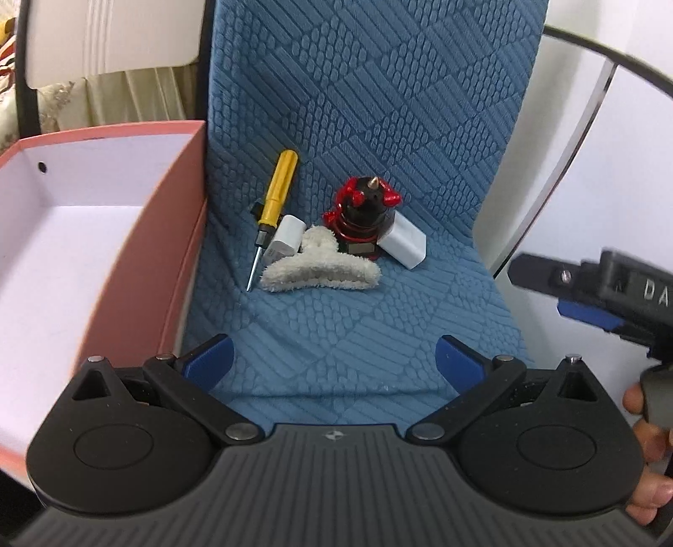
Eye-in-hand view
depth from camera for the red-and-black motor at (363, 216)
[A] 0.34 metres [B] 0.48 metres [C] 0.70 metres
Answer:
A
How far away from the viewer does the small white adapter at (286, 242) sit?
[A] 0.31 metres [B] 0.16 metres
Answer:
A
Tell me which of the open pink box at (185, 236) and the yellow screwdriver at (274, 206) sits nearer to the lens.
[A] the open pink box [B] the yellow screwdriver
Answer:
A
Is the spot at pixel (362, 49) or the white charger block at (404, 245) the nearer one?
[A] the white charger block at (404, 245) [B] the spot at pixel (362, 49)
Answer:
B
